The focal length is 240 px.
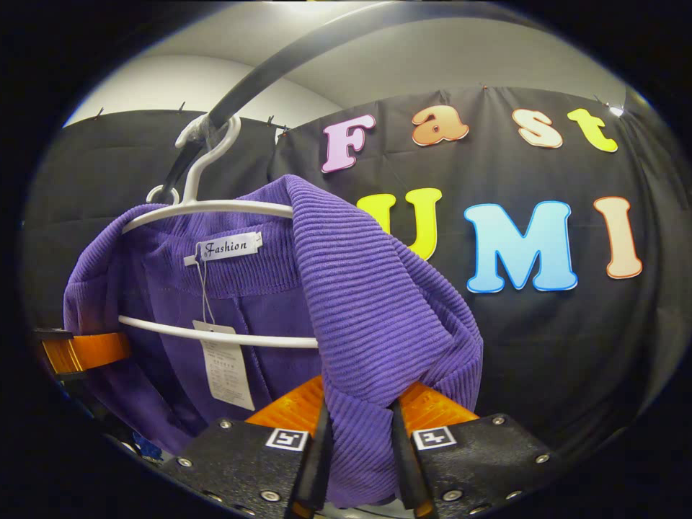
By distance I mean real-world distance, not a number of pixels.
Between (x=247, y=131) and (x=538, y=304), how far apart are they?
177.8 centimetres

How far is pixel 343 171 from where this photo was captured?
3.395ft

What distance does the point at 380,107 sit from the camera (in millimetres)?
958

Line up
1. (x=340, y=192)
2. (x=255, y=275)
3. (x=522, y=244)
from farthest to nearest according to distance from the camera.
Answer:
(x=340, y=192) → (x=522, y=244) → (x=255, y=275)

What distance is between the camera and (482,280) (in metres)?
0.70

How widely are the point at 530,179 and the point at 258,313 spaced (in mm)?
965

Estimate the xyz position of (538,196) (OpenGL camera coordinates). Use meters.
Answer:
(0.698, 0.272, -0.597)

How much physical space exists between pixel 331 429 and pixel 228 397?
13.4 cm

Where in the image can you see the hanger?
(215, 209)

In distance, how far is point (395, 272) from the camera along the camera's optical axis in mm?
121

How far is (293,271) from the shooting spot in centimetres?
14.9

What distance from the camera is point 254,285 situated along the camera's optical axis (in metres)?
0.15

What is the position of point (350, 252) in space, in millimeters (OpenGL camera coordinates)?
(2, 4, -117)

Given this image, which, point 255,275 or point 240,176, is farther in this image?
point 240,176

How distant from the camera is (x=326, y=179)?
1.08 m

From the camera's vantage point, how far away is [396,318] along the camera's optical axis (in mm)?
110

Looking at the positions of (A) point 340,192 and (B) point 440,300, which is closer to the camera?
(B) point 440,300

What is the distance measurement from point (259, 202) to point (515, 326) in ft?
2.80
